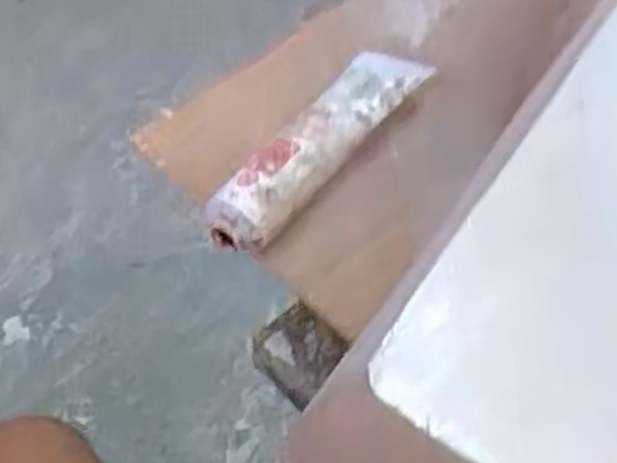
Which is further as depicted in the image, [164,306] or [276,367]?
[164,306]

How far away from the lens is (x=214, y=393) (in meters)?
1.220

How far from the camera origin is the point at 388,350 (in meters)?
0.263

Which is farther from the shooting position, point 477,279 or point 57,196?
point 57,196

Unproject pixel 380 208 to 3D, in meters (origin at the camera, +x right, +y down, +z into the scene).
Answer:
(0.038, -0.012, 0.471)

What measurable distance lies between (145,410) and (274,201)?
876 millimetres

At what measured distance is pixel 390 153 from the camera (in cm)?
48.1

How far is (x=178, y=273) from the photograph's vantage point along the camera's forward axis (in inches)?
51.48

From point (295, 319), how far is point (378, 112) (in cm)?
12.4

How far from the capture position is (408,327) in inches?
10.46

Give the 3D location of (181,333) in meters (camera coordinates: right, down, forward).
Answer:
(-0.184, 0.148, 1.268)

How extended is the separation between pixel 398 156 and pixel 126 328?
873mm

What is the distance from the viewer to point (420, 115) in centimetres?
51.0

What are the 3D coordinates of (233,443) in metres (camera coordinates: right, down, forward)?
(-0.102, 0.287, 1.182)

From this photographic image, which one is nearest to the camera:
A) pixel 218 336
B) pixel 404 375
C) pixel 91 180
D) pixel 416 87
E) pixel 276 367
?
pixel 404 375

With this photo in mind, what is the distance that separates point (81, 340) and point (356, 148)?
0.903 metres

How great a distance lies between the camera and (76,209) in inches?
53.19

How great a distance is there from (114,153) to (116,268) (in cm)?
18.9

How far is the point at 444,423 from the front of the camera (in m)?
0.249

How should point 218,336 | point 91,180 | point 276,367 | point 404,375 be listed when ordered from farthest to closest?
1. point 91,180
2. point 218,336
3. point 276,367
4. point 404,375

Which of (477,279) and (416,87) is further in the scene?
(416,87)

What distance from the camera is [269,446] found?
1.175 m

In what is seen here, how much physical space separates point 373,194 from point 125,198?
958mm
